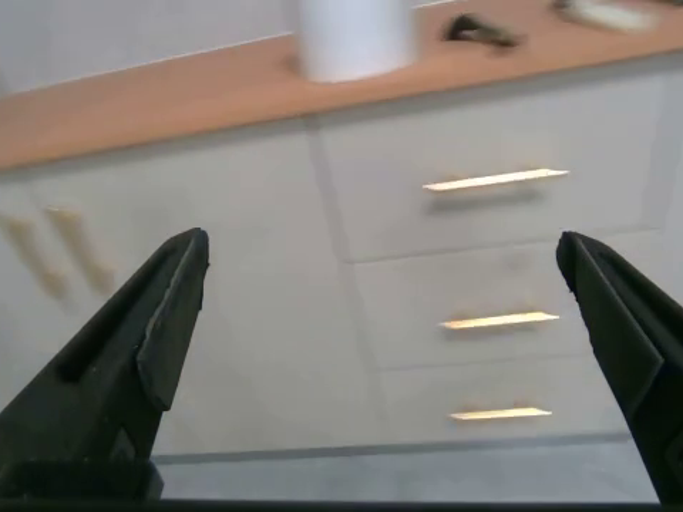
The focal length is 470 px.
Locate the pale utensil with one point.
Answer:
(609, 14)

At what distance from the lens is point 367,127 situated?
56.1 cm

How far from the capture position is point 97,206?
2.146 feet

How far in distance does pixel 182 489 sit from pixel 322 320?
0.616m

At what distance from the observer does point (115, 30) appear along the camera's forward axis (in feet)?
3.595

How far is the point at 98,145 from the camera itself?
592 millimetres

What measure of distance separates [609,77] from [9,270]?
0.870 metres

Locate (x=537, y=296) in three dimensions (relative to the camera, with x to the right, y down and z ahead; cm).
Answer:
(28.9, 6.0, 68.4)

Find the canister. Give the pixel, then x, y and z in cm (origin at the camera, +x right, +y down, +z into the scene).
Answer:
(353, 34), at (1.4, -24.7, 52.2)

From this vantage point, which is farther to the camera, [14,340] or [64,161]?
[14,340]

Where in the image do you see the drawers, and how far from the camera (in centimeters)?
[497,226], 62.4 centimeters

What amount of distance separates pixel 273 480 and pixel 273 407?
0.859 feet

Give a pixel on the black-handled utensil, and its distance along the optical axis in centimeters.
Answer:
[483,29], 57.3 centimeters

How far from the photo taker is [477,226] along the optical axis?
627 mm

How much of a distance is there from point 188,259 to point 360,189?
50.0 centimetres

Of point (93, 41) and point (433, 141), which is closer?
point (433, 141)

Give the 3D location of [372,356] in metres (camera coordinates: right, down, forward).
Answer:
(0.052, 0.168, 0.780)

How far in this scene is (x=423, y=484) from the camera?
3.153 ft

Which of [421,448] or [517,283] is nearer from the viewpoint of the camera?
[517,283]

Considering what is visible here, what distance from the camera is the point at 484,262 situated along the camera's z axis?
2.160 ft

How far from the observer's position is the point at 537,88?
20.46 inches
